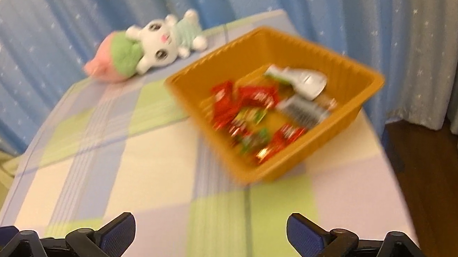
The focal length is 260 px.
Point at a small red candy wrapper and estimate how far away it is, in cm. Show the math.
Location: (251, 95)
Endpoints: (238, 96), (278, 97)
Size in the image = √((278 − 238)² + (97 − 96)²) = 40 px
True size ≈ 6.0 cm
Depth = focal length × true size / size in the image = 260 × 6.0 / 40 = 39.0 cm
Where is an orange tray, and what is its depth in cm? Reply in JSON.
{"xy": [242, 61], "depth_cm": 44.6}
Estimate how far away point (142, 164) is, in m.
0.41
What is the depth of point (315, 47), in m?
0.34
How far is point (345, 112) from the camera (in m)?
0.24
